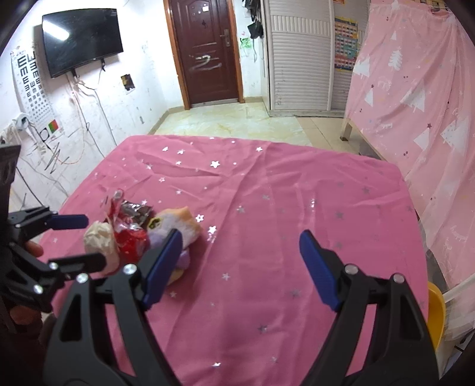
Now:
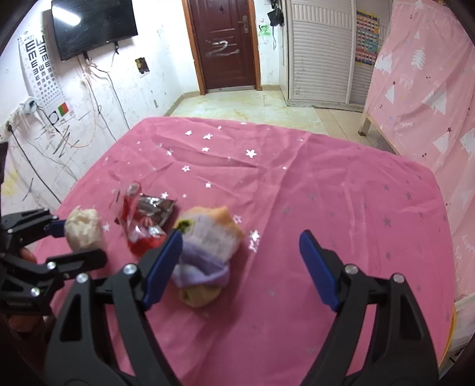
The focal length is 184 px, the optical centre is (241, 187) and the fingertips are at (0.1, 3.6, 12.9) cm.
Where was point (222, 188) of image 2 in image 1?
[190, 194]
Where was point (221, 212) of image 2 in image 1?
[183, 211]
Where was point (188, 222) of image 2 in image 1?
[158, 219]
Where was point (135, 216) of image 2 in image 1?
[119, 215]
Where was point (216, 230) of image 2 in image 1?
[178, 224]
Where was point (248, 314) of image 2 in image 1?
[206, 293]
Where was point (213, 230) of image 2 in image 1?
[176, 224]
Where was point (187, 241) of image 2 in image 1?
[157, 233]
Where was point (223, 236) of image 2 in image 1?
[184, 229]
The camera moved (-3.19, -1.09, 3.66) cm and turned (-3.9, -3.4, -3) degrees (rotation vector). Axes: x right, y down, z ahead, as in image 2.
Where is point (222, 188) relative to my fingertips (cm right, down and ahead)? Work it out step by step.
In image 1: (190, 194)
Lens distortion: too large to triangulate
Depth by eye ≈ 19.4 cm
Right of the camera = (x − centre x) × depth ÷ focal length = (222 − 241) × 19.4 ÷ 184 = -2.0 cm
Down from the camera = (y − centre y) × depth ÷ focal length = (188 − 187) × 19.4 ÷ 184 = 0.1 cm
Offset = (right, down, depth) − fingertips = (-2.0, 0.1, 19.4) − (0.1, 3.6, 12.9) = (-2.1, -3.5, 6.5) cm
Between the fingers? no
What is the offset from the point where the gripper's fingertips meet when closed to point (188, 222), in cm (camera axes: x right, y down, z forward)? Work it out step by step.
In image 1: (158, 219)
Lens distortion: small
With the camera's turn undone = (158, 219) rotated by (3.9, 3.4, 3) degrees = (170, 202)
Parallax in y = 202 − 222 = -20 px
Pixels from centre = 202 − 187 = 15 px
Depth = (focal length × move down − pixels from centre × move ahead) ÷ parallax = (184 × (-1.09) − 15 × 3.66) ÷ (-20) = (-200.56 − 54.9) ÷ (-20) = -255.46 ÷ (-20) = 12.8 cm
Right of the camera ≈ -3.9 cm
Down from the camera ≈ 2.6 cm
Offset = (right, down, depth) − fingertips = (-3.9, 2.6, 12.8) − (0.1, 3.6, 12.9) = (-4.0, -1.0, -0.1) cm
Between the fingers? maybe
